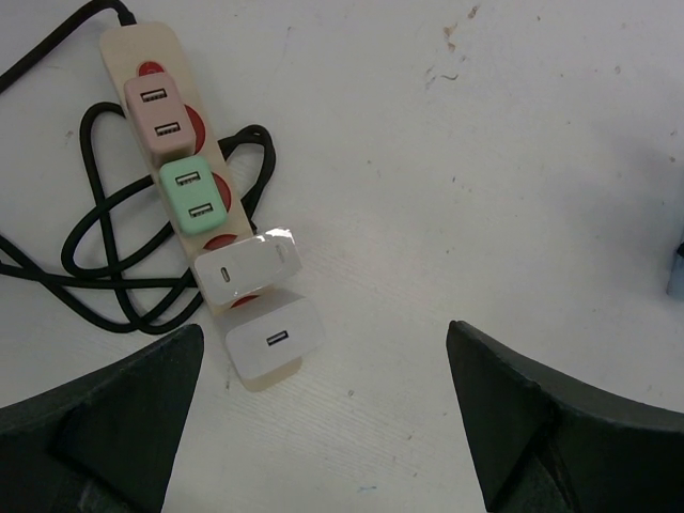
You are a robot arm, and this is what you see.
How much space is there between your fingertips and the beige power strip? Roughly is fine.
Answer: Roughly 220 mm.
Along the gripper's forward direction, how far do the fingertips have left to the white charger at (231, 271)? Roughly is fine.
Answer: About 63 mm along the axis.
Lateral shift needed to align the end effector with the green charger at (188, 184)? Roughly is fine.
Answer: For the green charger at (188, 184): 77 mm to the left.
